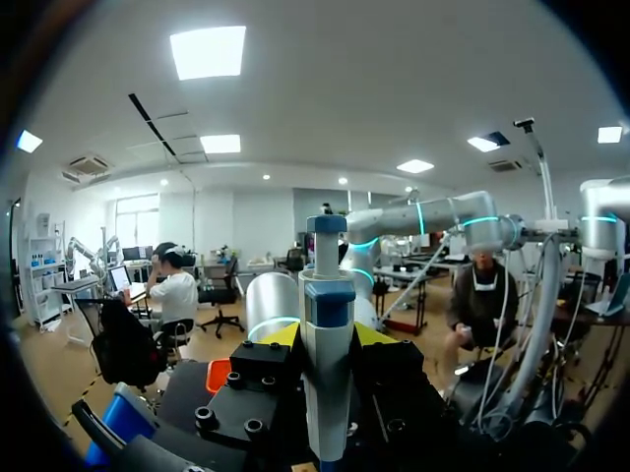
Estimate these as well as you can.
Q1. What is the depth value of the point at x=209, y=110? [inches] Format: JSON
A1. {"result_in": 66.9}

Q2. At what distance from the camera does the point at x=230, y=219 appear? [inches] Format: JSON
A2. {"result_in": 187.5}

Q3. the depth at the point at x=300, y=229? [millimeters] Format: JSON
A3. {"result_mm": 5540}

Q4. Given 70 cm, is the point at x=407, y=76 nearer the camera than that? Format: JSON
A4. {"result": false}

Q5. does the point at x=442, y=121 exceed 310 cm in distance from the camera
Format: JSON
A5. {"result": false}

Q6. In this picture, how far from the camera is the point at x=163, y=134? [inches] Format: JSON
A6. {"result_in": 72.4}

